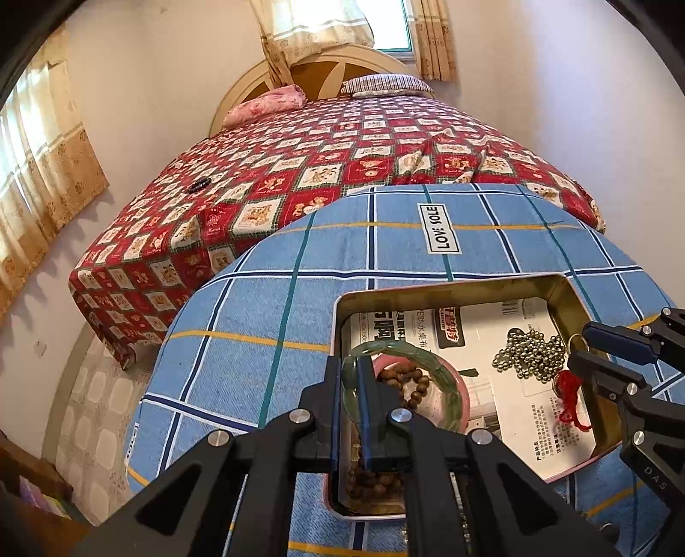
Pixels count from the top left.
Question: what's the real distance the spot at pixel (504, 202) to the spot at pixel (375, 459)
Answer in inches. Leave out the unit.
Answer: 14.3

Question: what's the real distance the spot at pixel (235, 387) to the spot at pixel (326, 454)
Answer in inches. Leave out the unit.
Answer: 6.1

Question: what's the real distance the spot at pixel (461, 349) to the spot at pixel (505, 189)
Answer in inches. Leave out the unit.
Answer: 11.0

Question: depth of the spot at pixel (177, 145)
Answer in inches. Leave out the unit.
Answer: 74.2

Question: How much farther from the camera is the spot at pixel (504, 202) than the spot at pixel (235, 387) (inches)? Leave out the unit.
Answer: 4.3

